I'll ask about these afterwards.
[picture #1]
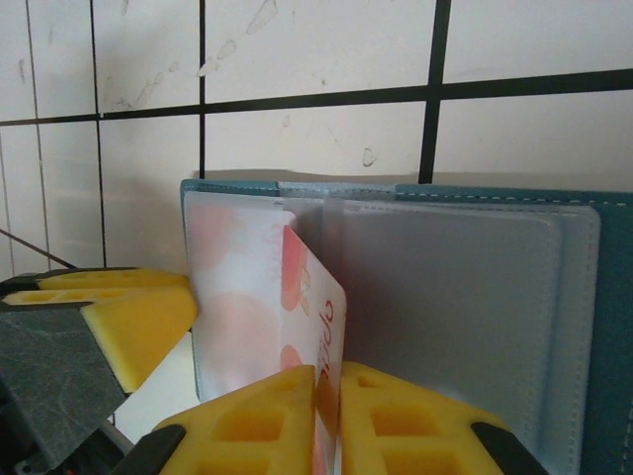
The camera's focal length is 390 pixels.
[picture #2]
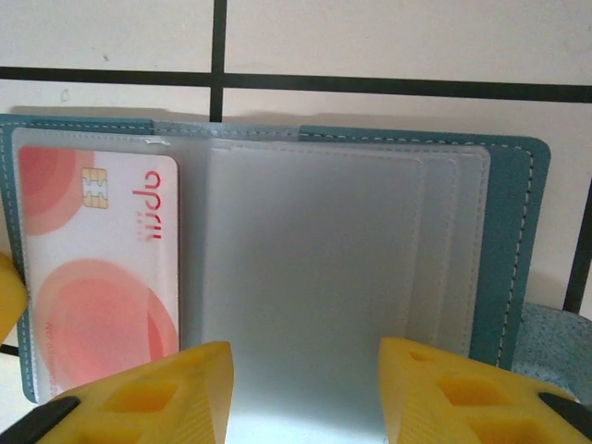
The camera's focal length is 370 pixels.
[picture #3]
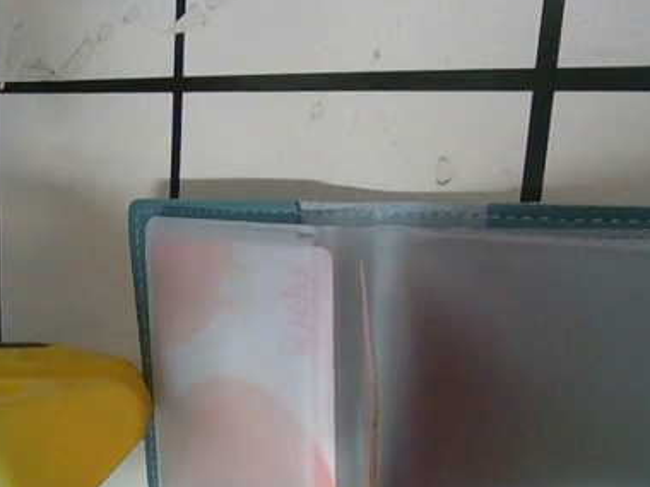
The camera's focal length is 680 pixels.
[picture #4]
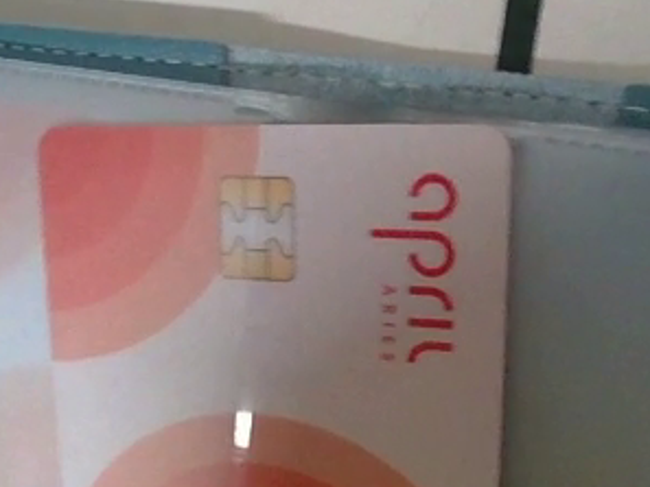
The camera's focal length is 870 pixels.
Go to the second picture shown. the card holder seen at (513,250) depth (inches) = 4
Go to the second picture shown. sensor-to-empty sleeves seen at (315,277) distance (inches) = 4
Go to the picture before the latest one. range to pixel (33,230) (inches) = 9
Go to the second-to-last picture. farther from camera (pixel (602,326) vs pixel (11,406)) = pixel (11,406)
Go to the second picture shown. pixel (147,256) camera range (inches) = 4
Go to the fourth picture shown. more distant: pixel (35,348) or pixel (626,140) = pixel (35,348)
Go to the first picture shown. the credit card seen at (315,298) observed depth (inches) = 4
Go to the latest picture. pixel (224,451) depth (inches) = 4
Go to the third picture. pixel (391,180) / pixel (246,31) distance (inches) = 2
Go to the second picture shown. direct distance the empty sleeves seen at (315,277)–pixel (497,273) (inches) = 2
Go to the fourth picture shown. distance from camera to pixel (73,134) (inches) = 4
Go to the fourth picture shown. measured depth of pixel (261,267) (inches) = 4
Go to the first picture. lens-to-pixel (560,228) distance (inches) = 3
